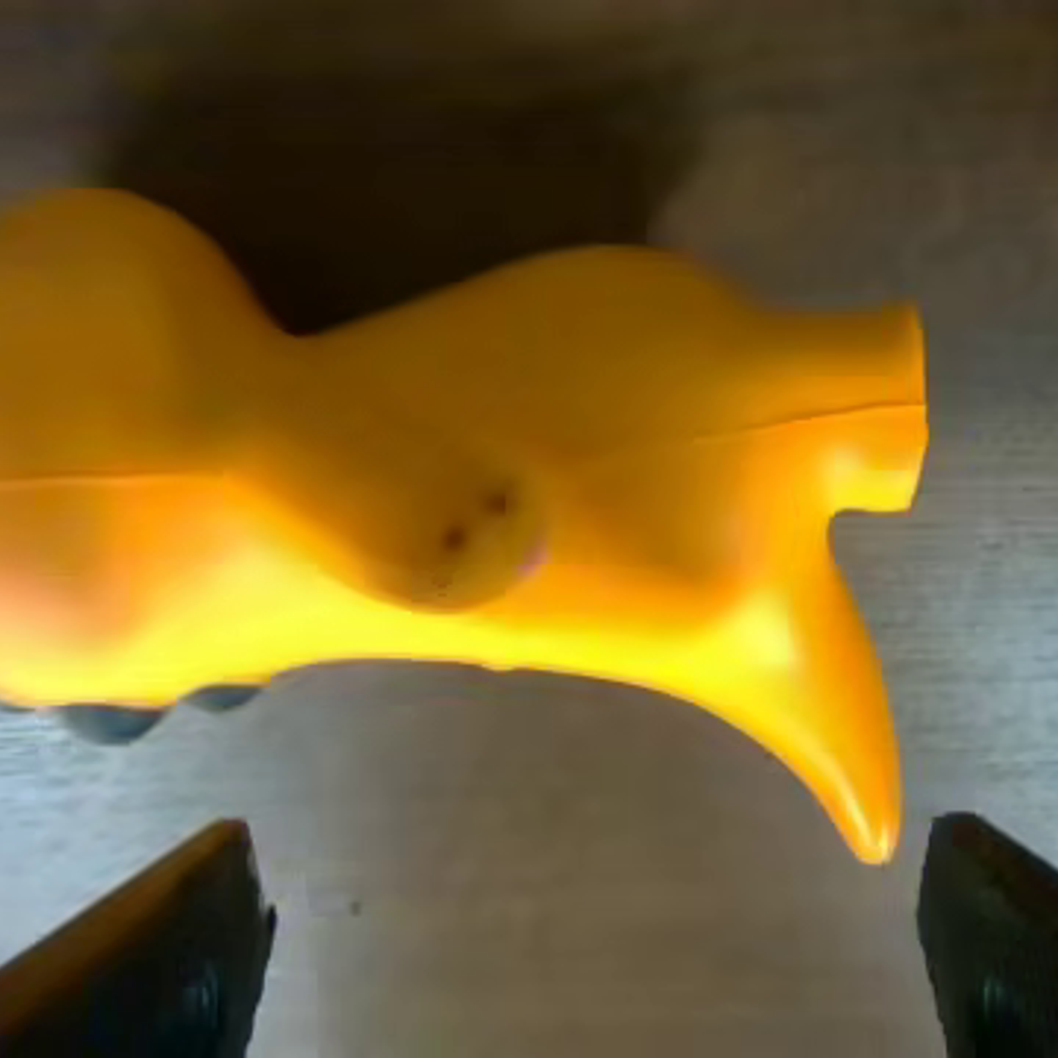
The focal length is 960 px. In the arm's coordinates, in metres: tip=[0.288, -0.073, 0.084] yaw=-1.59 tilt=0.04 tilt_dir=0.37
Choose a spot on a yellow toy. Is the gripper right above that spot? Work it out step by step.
Yellow toy: pixel (171, 501)
Spot straight below the gripper: (607, 502)
Gap right in the picture ≈ -0.051 m
Gap up in the picture ≈ 0.027 m
Picture right, in the arm's axes = (cos(yaw), sin(yaw)) = (cos(-1.59), sin(-1.59)) = (-0.019, -1.000)
Picture up, in the arm's axes = (-sin(yaw), cos(yaw)) = (1.000, -0.019)
Move = gap right * picture right + gap up * picture up = -0.051 * (-0.019, -1.000) + 0.027 * (1.000, -0.019) = (0.028, 0.050) m
Goal = tip + move = (0.288, -0.073) + (0.028, 0.050) = (0.316, -0.023) m
Length of the move = sqrt(0.028^2 + 0.050^2) = 0.057 m
Lined up (within 0.02 m)? 0.057 >= 0.02, so no
